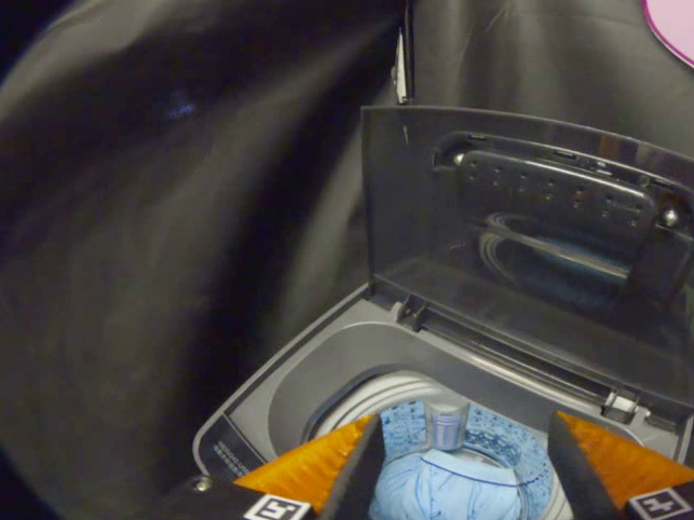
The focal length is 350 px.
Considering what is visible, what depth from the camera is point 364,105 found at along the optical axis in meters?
0.42

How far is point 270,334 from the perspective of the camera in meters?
0.47

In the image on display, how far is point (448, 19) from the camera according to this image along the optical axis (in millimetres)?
315

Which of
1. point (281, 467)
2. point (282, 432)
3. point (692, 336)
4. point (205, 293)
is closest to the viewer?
point (281, 467)

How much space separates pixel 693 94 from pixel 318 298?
1.813 feet

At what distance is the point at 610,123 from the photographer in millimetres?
295

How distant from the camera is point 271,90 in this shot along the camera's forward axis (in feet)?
1.15

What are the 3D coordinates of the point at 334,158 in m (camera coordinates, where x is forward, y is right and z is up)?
(0.431, -0.023, 0.145)

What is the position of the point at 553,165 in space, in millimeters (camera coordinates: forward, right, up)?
(173, 114, 66)

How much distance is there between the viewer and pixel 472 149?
221 mm

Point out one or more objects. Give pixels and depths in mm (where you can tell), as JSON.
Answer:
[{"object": "light blue garment", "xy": [447, 502]}, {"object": "lid", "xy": [571, 248], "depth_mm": 197}, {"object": "washing machine", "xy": [280, 394], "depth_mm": 300}]

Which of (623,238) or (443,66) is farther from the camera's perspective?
(443,66)

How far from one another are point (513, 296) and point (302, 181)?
0.942 ft

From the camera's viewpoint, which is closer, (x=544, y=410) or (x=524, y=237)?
(x=524, y=237)

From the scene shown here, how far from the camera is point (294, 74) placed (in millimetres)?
354

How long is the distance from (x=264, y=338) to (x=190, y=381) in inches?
4.98

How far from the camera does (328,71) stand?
1.220 feet

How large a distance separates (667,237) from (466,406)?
27.4 cm
